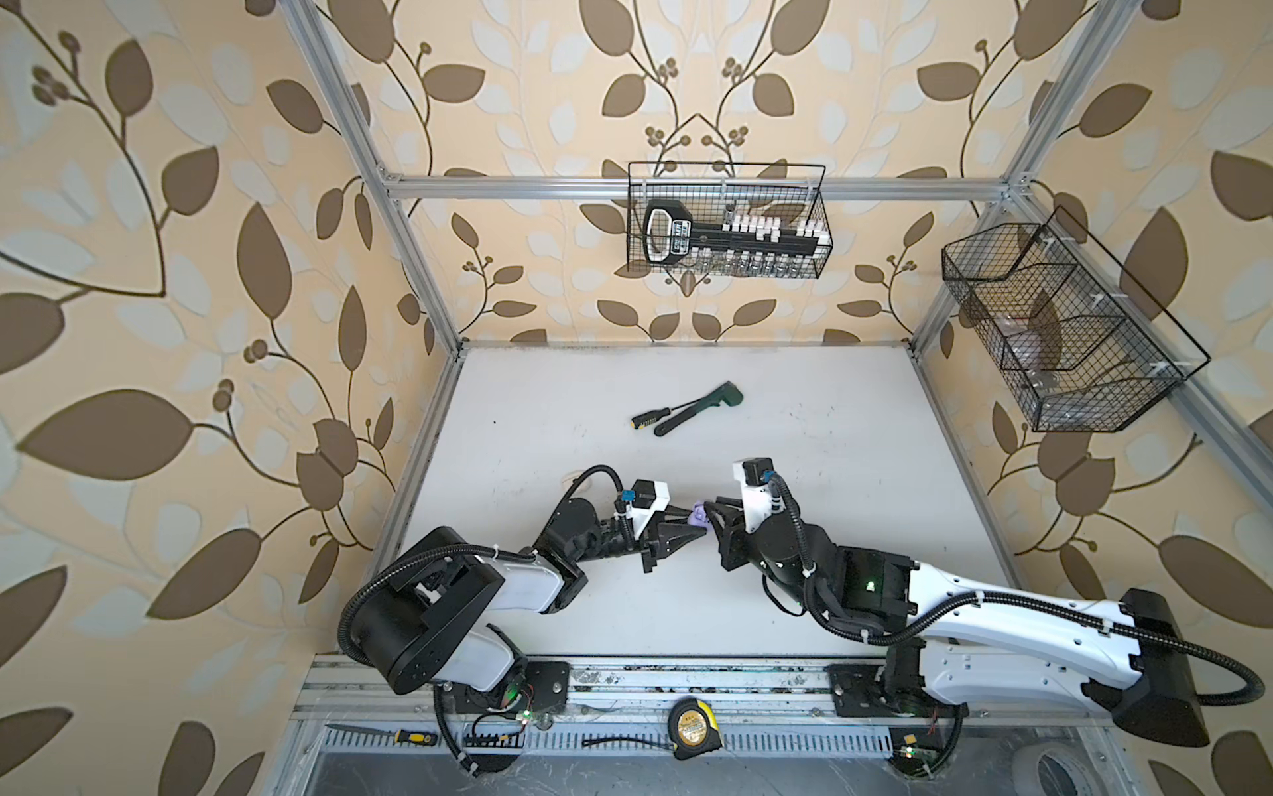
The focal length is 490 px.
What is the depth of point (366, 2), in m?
0.735
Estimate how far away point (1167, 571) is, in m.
0.658
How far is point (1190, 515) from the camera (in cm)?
64.0
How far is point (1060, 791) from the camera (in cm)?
67.3
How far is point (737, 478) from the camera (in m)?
0.630
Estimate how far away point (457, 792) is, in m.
0.670
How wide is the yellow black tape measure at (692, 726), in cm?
7.1
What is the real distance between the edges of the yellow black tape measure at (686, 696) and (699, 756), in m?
0.074
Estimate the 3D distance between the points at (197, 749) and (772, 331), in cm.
122.5
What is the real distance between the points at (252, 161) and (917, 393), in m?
1.295
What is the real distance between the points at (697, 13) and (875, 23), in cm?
27.6
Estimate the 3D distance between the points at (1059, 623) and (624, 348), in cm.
95.6
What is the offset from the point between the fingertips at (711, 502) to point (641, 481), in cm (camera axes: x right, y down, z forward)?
-10.2, -4.0, -5.0
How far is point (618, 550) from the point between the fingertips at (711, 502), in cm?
15.1
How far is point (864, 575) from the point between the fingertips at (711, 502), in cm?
23.9
